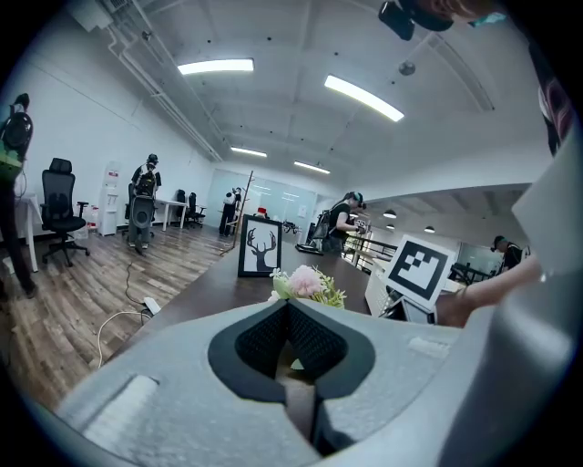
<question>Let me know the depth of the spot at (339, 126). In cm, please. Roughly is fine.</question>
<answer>300cm</answer>
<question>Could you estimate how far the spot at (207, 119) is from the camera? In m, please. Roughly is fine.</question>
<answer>3.12m</answer>
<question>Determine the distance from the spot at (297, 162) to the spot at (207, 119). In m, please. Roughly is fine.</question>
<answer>3.15m</answer>
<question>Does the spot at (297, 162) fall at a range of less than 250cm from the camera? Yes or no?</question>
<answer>No</answer>
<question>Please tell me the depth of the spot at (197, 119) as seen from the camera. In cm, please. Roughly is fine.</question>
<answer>279cm</answer>
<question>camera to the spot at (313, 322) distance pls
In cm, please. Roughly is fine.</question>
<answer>7cm</answer>
